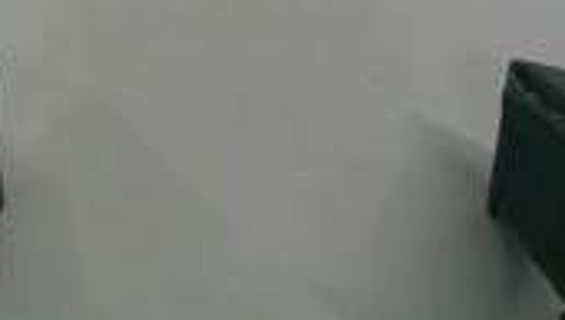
which one closer to camera, point (411, 51) or point (236, 282)?
=> point (236, 282)
Is point (239, 11) farther from the camera than point (120, 295), or is it the other way around?
=> point (239, 11)
Give me the depth of point (252, 54).
=> around 127 millimeters
In this picture, how far from the camera is point (74, 189)?
=> around 113 millimeters
Distance of point (474, 206) from the lens?
=> around 123 millimeters
